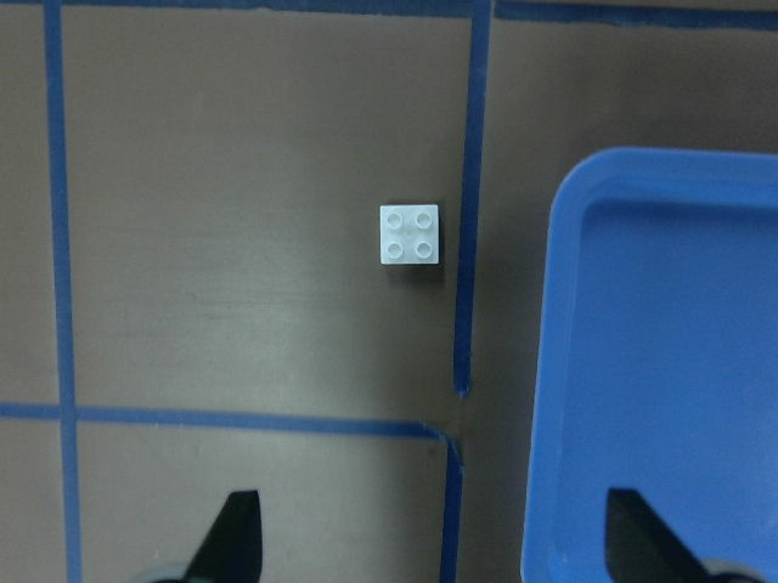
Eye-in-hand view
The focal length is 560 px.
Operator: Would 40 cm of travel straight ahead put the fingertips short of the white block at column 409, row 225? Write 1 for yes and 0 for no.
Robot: 0
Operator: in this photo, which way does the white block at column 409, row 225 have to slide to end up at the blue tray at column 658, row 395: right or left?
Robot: right
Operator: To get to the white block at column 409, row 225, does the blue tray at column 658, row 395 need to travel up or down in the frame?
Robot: up
